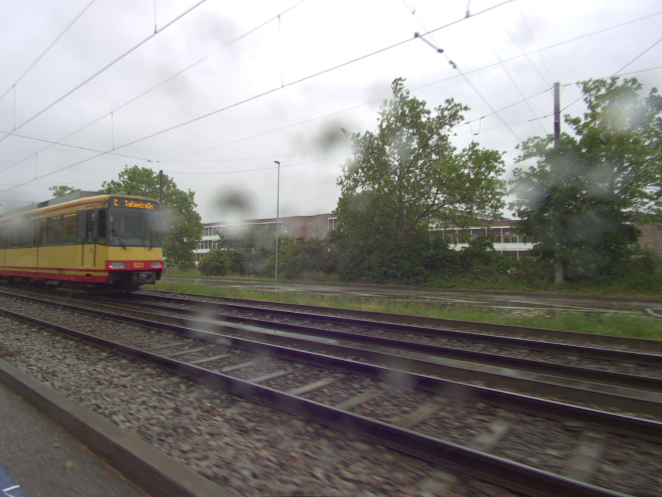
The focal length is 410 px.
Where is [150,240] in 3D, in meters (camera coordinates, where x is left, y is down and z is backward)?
(6.55, -0.27, -14.59)

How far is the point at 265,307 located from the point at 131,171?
48848mm

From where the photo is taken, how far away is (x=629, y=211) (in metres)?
22.6

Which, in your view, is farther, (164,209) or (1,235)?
(1,235)

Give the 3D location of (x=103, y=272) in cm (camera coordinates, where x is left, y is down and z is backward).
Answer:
(717, 74, -1256)

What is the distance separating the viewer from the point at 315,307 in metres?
12.0

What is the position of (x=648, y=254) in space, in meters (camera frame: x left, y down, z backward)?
(-18.28, 0.35, -25.10)

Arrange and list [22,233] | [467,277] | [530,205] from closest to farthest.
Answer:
[22,233], [530,205], [467,277]

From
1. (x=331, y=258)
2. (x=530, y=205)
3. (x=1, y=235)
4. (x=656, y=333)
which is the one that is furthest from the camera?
(x=331, y=258)

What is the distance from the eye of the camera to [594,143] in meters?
24.2

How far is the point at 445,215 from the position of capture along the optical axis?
29.5 meters

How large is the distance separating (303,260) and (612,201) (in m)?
21.0

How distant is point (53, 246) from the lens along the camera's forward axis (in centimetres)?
1508

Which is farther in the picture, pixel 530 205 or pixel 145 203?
pixel 530 205

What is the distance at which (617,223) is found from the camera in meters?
22.5

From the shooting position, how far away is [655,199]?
79.4 feet

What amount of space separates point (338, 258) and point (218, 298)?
65.6 feet

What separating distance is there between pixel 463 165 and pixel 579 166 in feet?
19.9

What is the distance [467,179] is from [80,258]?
857 inches

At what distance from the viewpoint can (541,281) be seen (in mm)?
24941

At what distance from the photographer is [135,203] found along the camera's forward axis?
503 inches

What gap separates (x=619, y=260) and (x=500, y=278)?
6.07 meters

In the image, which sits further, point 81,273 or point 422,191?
point 422,191
